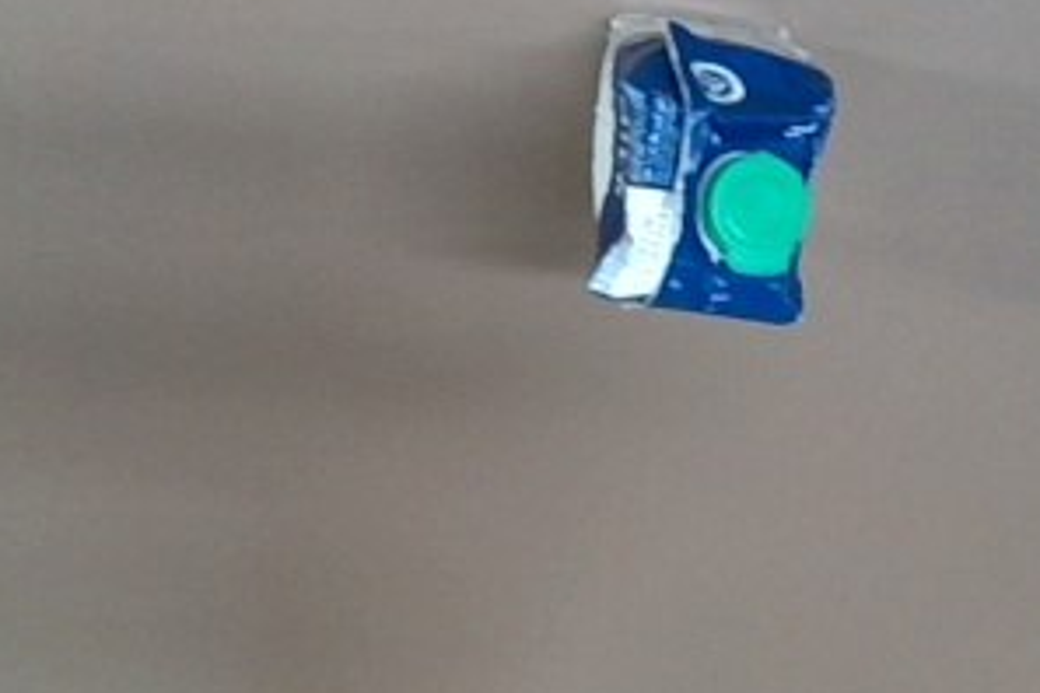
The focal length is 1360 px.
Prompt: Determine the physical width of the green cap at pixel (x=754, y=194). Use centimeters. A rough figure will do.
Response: 3

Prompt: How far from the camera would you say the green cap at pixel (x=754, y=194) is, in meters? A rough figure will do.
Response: 0.39

